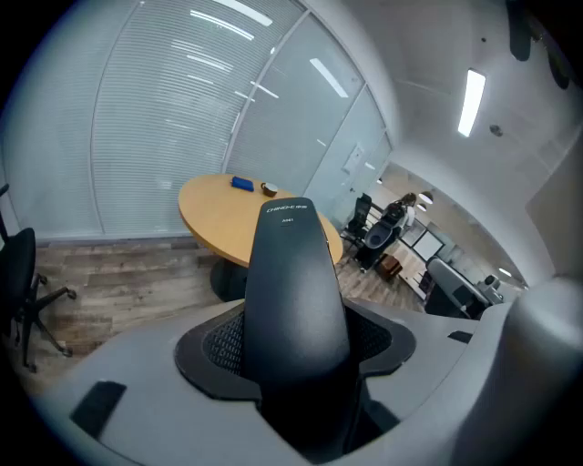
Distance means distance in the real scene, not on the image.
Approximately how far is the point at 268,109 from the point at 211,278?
1460mm

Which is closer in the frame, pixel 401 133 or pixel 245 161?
pixel 245 161

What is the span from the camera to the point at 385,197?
140.62 inches

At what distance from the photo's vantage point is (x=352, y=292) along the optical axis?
1.620 m

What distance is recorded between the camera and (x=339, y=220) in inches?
118.76

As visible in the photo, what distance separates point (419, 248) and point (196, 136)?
314.0 cm

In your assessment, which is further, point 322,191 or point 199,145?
point 322,191

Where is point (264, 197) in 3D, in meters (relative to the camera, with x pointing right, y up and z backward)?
(-0.188, 0.224, -0.873)

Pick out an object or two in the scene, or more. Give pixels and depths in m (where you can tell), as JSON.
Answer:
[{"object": "table", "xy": [219, 205], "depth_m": 0.568}, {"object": "telephone", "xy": [293, 282]}]

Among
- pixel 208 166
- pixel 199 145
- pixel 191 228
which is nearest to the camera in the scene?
pixel 191 228

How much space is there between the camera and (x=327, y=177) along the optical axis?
1.854 metres

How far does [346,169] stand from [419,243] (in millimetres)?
1743

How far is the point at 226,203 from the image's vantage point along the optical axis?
606 mm

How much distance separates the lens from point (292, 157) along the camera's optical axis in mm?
1350

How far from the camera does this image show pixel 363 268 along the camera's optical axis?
87.55 inches

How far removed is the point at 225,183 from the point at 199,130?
0.479 meters

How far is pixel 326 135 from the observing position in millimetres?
1357

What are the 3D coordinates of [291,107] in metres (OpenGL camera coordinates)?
(-0.021, 1.091, -0.961)
